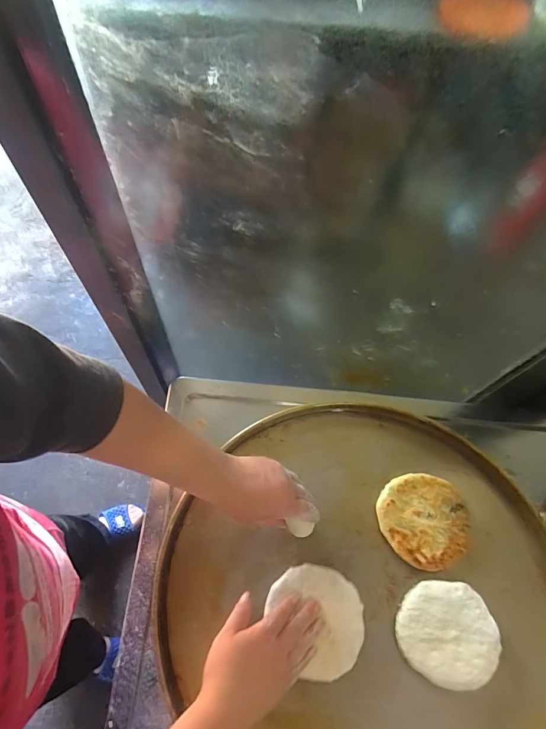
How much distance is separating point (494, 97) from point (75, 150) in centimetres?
124.3

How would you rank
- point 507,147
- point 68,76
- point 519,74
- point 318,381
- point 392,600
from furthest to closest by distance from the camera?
point 507,147, point 519,74, point 318,381, point 392,600, point 68,76

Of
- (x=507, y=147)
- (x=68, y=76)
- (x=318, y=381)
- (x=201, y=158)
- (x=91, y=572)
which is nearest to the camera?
(x=68, y=76)

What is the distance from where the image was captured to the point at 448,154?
1.345 meters

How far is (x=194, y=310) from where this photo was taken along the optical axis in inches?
24.08

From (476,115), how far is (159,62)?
121.1 centimetres

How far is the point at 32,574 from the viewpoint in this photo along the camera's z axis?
1.079 ft

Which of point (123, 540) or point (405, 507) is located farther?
point (123, 540)

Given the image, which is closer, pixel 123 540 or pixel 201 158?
pixel 201 158

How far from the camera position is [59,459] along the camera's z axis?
1209 millimetres

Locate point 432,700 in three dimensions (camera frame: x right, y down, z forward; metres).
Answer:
(0.188, 0.402, 0.429)

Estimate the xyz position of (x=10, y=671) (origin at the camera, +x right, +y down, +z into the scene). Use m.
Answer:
(-0.184, 0.216, 0.230)

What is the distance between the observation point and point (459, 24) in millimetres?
1029

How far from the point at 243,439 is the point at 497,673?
16.87 inches

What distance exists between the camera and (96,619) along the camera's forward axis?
100.7 cm

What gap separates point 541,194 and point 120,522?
5.584 feet

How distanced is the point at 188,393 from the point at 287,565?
31.0 cm

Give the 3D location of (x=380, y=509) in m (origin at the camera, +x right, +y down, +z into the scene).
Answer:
(0.147, 0.206, 0.529)

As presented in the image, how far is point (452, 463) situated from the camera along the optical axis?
1.902ft

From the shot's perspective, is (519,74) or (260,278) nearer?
(260,278)

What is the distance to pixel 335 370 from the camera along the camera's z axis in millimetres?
689

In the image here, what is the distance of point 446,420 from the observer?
0.654 metres
